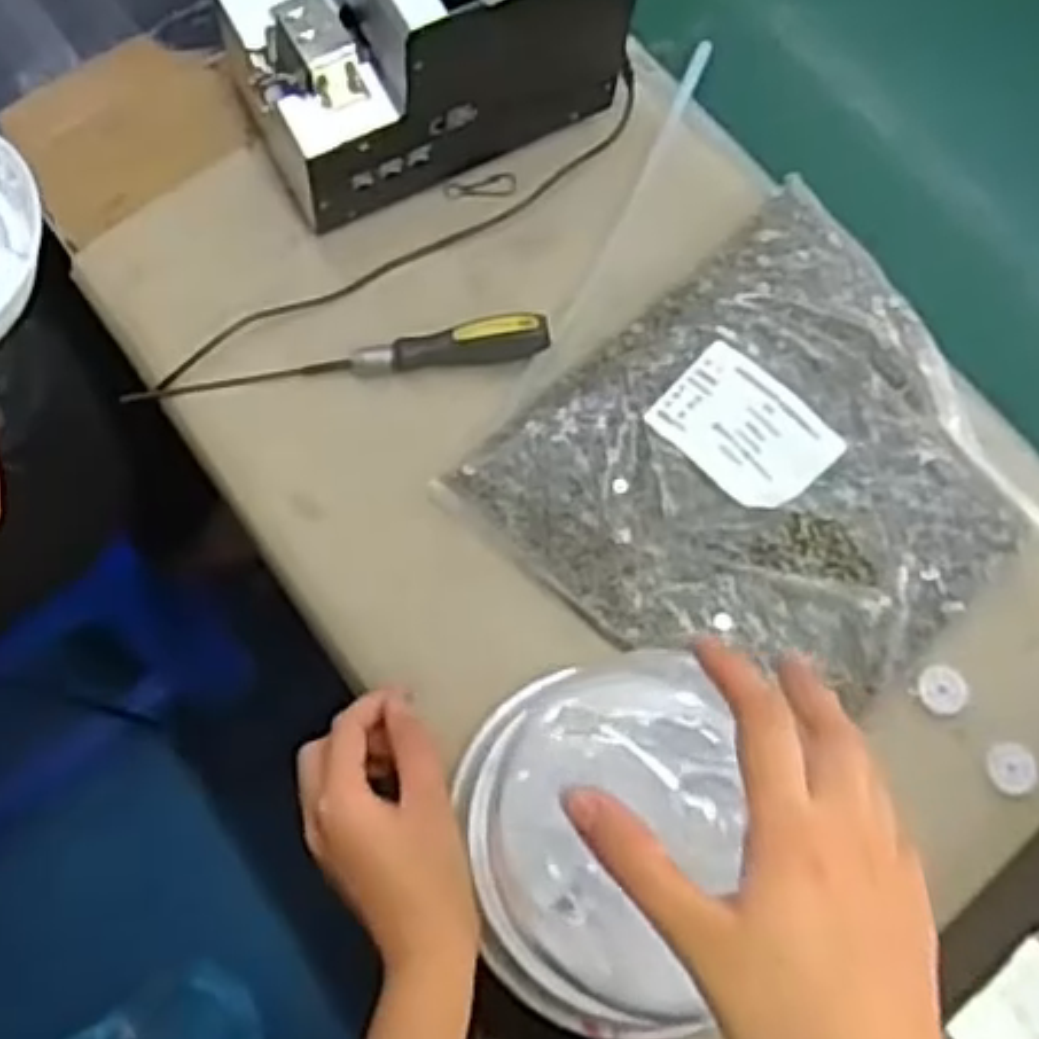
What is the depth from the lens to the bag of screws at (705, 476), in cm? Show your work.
Opposite edges: (570, 608), (917, 314)
Physical span parallel to the image plane ≈ 21.5 cm
Apparent span = √((917 − 570)² + (608 − 314)²) = 455 px
Focal length ≈ 1320 px
Distance = focal length × physical span ÷ apparent span = 1320 × 21.5 ÷ 455 = 62.4 cm
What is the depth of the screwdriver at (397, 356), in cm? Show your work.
Opposite edges: (126, 405), (549, 329)
Physical span parallel to the image plane ≈ 21.6 cm
Apparent span = √((549 − 126)² + (405 − 329)²) = 430 px
Distance = focal length × physical span ÷ apparent span = 1320 × 21.6 ÷ 430 = 66.3 cm
